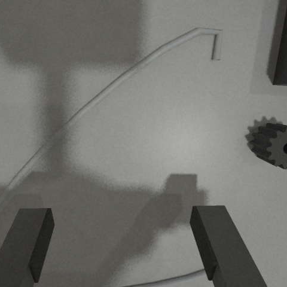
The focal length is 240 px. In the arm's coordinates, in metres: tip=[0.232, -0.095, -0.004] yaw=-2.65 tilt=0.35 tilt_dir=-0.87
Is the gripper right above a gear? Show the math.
Gear: pixel (275, 142)
Going straight down, the gripper lands at: (125, 189)
Gap right in the picture: about 0.069 m
Gap up in the picture: about 0.030 m
Picture right, in the arm's axes = (cos(yaw), sin(yaw)) = (cos(-2.65), sin(-2.65)) = (-0.882, -0.472)
Picture up, in the arm's axes = (-sin(yaw), cos(yaw)) = (0.472, -0.882)
Move = gap right * picture right + gap up * picture up = 0.069 * (-0.882, -0.472) + 0.030 * (0.472, -0.882) = (-0.047, -0.059) m
New position = tip + move = (0.232, -0.095) + (-0.047, -0.059) = (0.185, -0.154) m
Length of the move = sqrt((-0.047)^2 + (-0.059)^2) = 0.075 m
Lined up (within 0.02 m)? 0.075 >= 0.02, so no
